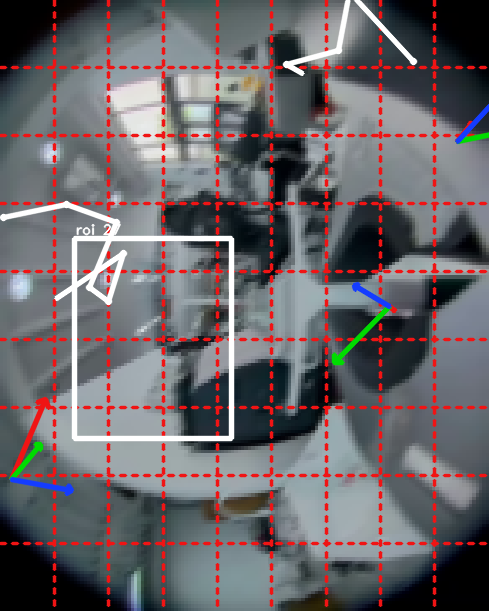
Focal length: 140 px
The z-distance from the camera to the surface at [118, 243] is 4.0 meters.
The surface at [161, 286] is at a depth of 5.1 meters.
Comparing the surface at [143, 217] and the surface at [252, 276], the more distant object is the surface at [143, 217].
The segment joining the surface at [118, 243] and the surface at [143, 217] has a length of 1.4 meters.
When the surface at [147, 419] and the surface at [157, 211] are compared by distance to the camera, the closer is the surface at [147, 419].
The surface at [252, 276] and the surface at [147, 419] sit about 2.3 meters from each other.
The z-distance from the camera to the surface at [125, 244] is 4.2 meters.
